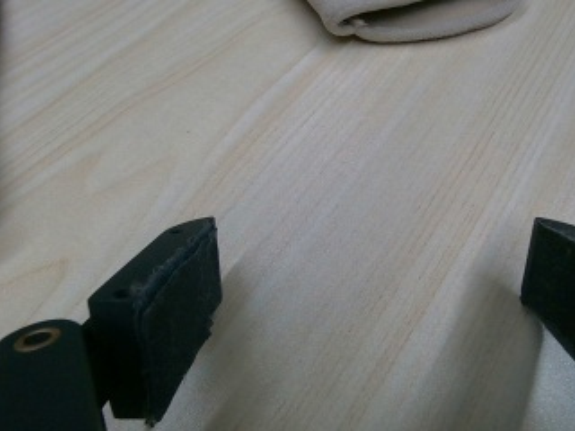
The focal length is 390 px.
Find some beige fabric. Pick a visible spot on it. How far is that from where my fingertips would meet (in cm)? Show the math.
Where the fingertips would meet: at (371, 241), depth ≈ 11.4 cm
Beige fabric: at (381, 20), depth ≈ 15.1 cm
Forward = object depth - fingertip depth = 15.1 - 11.4 = 3.7 cm
Right of the fingertips ≈ 0.7 cm
Down from the fingertips ≈ -8.3 cm
Distance = √(forward² + right² + down²) = √(3.7² + 0.7² + (-8.3)²) = 9.1 cm
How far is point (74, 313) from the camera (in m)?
0.104
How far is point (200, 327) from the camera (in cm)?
8.0
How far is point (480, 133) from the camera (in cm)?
13.2
